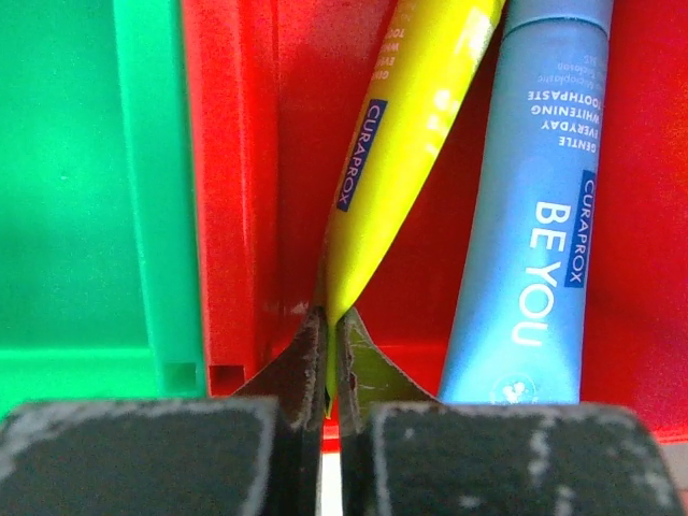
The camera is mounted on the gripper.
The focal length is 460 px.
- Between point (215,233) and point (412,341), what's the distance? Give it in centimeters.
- 10.9 cm
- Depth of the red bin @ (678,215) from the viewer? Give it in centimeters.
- 11.0 cm
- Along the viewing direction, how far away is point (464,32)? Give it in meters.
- 0.119 m
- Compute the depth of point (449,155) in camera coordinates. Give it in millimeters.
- 161 mm
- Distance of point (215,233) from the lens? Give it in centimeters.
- 8.5 cm
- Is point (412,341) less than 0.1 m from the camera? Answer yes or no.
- No
